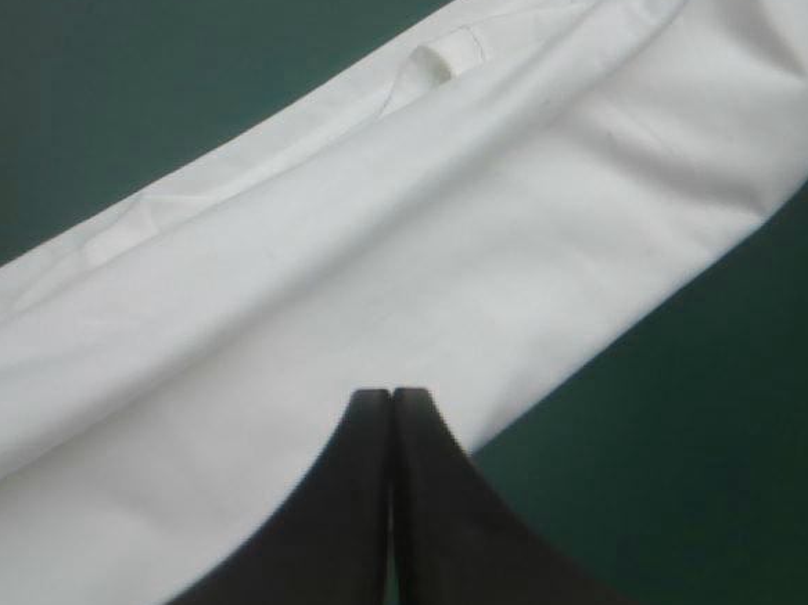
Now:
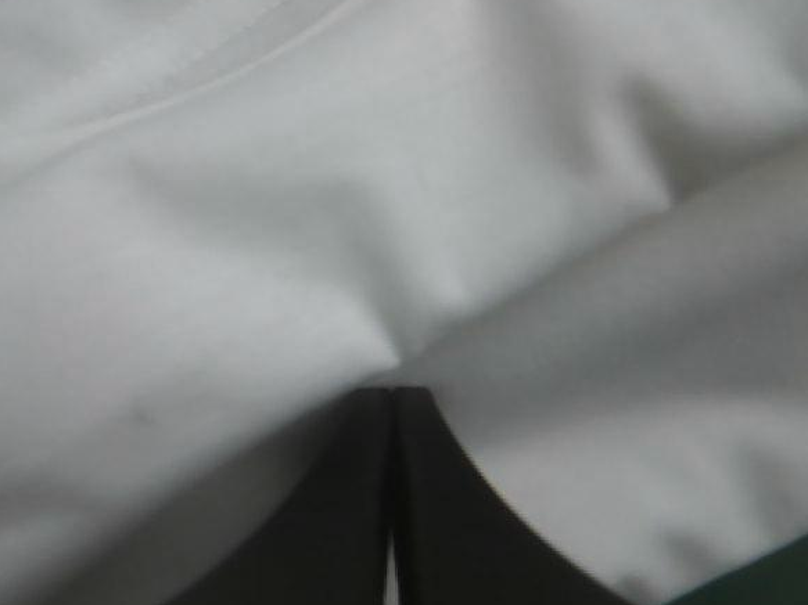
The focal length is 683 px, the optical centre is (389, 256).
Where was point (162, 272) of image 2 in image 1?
[273, 252]
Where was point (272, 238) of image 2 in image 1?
[317, 240]
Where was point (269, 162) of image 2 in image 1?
[316, 209]
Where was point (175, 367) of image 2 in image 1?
[276, 290]
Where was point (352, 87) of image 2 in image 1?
[351, 178]
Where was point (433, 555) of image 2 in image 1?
on the gripper
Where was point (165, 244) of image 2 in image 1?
[274, 242]
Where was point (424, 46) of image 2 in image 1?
[383, 160]
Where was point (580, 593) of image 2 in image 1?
on the gripper
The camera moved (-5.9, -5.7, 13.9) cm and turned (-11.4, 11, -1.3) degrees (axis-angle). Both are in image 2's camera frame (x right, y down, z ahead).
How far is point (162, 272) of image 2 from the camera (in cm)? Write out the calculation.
In image 1: (273, 252)
Lens distortion: small
Without the rotation = (273, 252) rotated by (11.4, -11, 1.3) degrees = (129, 105)
Shift in y = 105 - 272 = -167 px
Pixels from centre = 105 - 256 = -151 px
Depth = (focal length * move down - pixels from centre * move ahead) / shift = (683 * (-5.7) - (-151) * 13.9) / (-167) = (-3893.1 - (-2098.9)) / (-167) = -1794.2 / (-167) = 10.7 cm
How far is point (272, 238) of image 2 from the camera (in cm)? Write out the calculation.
In image 1: (317, 240)
Lens distortion: small
Without the rotation = (317, 240) rotated by (11.4, -11, 1.3) degrees = (178, 94)
Shift in y = 94 - 238 = -144 px
Pixels from centre = 94 - 256 = -162 px
Depth = (focal length * move down - pixels from centre * move ahead) / shift = (683 * (-5.7) - (-162) * 13.9) / (-144) = (-3893.1 - (-2251.8)) / (-144) = -1641.3 / (-144) = 11.4 cm
